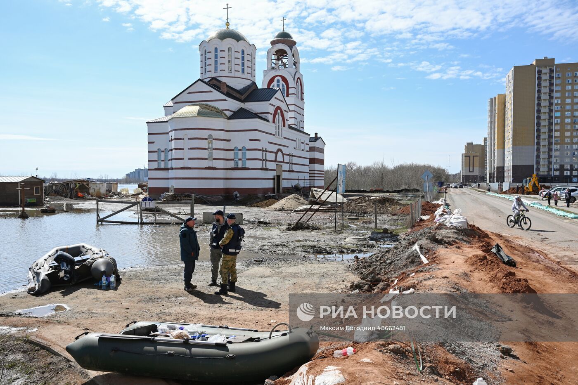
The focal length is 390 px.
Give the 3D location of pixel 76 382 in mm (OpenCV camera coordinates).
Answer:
(-2882, 2582, 5328)

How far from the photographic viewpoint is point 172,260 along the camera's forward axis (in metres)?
13.3

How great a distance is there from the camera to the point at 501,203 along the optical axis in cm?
3812

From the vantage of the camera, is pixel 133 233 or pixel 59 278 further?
pixel 133 233

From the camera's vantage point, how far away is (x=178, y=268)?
12.0 metres

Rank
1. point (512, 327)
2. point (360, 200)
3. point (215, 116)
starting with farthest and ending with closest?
point (215, 116), point (360, 200), point (512, 327)

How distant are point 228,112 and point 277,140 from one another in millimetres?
6952

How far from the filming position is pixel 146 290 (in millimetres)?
9438

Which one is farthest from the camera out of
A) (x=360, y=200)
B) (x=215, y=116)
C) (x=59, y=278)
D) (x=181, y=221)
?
(x=215, y=116)

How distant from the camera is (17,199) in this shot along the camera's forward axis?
3875 cm

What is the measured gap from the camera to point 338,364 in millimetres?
4504

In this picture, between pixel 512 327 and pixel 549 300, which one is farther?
pixel 549 300

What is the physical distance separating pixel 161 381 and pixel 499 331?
4.87 m

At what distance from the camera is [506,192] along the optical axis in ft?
216

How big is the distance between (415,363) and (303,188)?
1894 inches

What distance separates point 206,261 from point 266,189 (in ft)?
96.5

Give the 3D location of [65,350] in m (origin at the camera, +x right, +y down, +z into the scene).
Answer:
(-3.35, 2.37, 5.88)

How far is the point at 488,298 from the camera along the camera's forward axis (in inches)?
270

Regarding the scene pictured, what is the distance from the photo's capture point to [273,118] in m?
45.4

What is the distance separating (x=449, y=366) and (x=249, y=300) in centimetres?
487

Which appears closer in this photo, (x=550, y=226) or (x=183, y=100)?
(x=550, y=226)

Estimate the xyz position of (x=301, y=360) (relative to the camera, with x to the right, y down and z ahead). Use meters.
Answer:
(0.16, 2.18, 5.08)

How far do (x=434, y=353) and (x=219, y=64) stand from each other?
45772mm
